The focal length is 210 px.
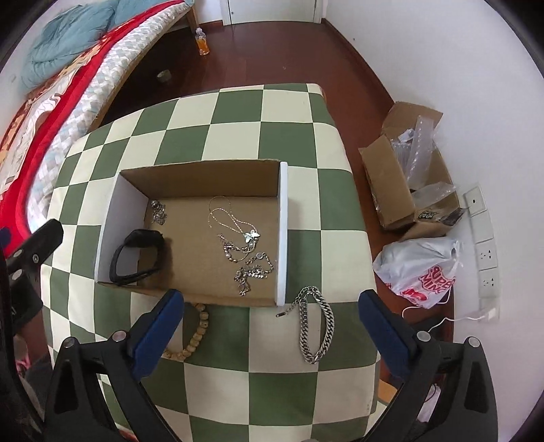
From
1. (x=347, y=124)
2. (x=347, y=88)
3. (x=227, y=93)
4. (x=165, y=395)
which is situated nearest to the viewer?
(x=165, y=395)

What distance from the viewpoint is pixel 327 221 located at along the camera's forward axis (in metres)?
0.225

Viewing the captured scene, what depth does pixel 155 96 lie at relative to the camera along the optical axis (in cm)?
87.4

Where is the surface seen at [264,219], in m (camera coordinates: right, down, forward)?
(-0.006, -0.012, 0.225)

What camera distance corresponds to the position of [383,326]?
0.254ft

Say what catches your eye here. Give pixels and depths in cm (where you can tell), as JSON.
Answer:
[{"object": "silver chain", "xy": [314, 326]}, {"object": "table", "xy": [234, 113], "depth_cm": 27.0}, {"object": "box", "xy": [282, 231], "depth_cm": 15.1}]

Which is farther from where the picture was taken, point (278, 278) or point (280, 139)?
point (280, 139)

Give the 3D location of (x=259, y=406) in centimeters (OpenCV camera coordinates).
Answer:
(-1.2, 19.3, 17.0)

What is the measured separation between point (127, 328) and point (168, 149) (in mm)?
244

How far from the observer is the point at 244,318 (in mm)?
199

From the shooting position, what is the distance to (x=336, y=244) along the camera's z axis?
0.218 metres

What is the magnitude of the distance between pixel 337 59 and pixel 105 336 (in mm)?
1608

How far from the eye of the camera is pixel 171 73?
93.8 cm

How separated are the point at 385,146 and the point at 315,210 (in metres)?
0.505

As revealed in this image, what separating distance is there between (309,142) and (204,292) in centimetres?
22.1

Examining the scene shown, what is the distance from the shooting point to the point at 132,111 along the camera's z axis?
2.790ft

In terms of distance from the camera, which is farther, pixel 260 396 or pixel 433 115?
pixel 433 115

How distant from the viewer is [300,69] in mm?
909
